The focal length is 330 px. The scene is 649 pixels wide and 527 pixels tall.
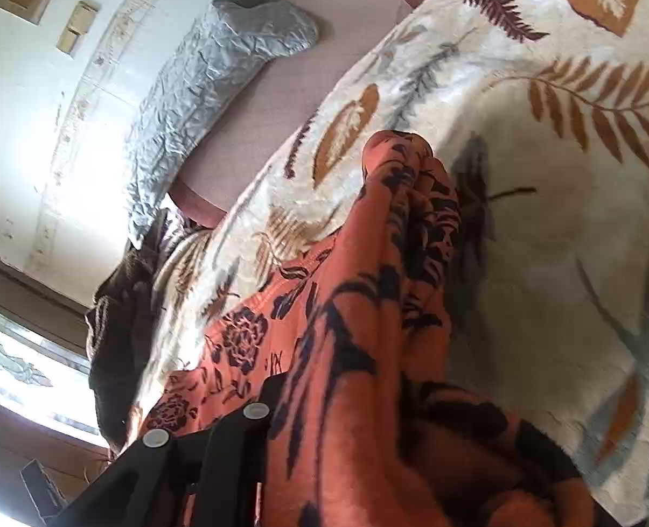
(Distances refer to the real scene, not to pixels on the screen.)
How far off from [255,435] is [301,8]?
27.55 inches

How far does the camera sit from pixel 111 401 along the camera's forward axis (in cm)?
64.1

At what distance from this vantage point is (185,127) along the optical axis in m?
0.574

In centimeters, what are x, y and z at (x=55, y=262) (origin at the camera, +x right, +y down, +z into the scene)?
(-121.0, -0.1, 113.0)

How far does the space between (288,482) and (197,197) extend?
762mm

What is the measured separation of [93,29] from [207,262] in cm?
81.5

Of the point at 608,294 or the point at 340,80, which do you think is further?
the point at 340,80

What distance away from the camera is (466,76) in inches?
10.24

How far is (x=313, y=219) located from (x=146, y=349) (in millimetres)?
604

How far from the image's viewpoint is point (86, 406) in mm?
969

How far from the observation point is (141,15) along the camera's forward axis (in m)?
0.627

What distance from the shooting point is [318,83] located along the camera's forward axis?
584mm

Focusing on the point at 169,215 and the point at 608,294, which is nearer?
the point at 608,294

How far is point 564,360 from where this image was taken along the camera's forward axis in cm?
12.3

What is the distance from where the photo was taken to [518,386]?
0.450ft

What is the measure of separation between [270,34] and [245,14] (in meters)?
0.080

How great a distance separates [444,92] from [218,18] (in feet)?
1.670

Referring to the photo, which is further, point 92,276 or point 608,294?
point 92,276

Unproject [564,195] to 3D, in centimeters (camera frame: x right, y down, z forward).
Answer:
(13.6, -3.8, 15.0)

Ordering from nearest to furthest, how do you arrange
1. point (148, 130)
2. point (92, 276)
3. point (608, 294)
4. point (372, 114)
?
point (608, 294), point (372, 114), point (148, 130), point (92, 276)

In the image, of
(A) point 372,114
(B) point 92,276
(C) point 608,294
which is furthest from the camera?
(B) point 92,276

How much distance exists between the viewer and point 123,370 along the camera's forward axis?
0.689 m

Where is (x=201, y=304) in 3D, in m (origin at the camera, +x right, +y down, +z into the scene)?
(-0.219, 0.073, 0.560)
